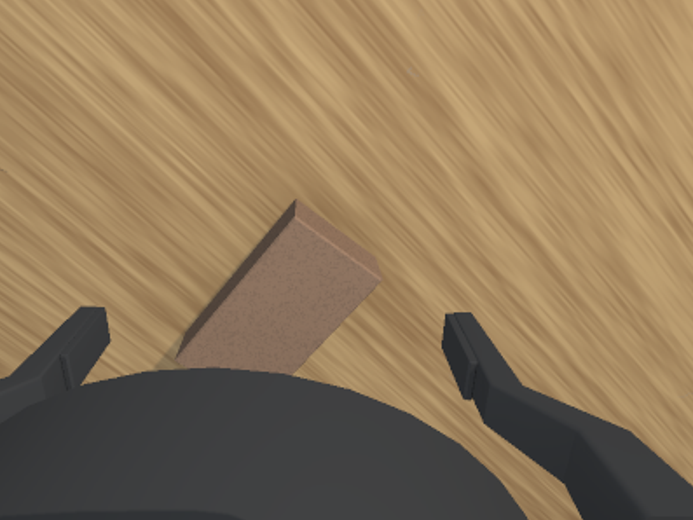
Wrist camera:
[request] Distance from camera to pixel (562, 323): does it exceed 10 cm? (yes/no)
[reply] yes
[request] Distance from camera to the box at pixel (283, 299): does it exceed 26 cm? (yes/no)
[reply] no
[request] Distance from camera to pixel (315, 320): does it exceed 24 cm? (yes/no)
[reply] no
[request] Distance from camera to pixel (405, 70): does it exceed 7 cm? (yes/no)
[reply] yes
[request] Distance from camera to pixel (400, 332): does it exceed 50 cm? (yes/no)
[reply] no
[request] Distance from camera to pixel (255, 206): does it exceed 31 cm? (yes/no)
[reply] no
